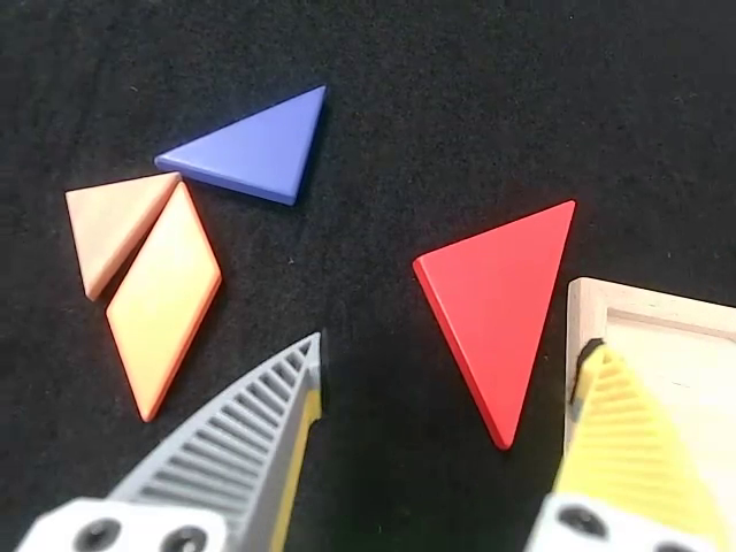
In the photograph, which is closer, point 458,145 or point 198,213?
point 198,213

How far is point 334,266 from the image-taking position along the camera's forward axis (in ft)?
0.597

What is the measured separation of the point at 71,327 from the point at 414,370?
0.108m

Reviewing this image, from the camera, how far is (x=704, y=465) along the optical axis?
0.181 meters

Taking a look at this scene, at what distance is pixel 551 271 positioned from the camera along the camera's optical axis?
0.182m

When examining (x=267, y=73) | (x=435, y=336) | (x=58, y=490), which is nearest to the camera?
(x=58, y=490)

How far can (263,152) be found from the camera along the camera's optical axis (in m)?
0.185

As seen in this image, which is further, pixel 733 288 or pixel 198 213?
pixel 733 288

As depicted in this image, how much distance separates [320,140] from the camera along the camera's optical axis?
19.8 cm

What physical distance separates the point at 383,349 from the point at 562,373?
65 mm

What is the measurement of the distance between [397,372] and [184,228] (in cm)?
8.4

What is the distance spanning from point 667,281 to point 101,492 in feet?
0.685

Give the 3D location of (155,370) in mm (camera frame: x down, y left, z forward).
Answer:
(30, 59, 154)

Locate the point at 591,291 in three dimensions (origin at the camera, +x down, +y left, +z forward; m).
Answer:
(0.008, -0.084, 0.188)

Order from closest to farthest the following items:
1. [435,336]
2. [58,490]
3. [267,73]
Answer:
1. [58,490]
2. [435,336]
3. [267,73]

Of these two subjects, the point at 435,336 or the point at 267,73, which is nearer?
the point at 435,336

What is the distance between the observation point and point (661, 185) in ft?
0.717

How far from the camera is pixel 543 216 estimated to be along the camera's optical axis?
189 millimetres

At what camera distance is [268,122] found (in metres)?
0.190

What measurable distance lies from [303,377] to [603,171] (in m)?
0.164

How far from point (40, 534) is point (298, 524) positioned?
9.7 centimetres

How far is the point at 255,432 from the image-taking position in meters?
0.100

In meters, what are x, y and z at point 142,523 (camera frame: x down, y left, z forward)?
(0.034, 0.029, 0.071)
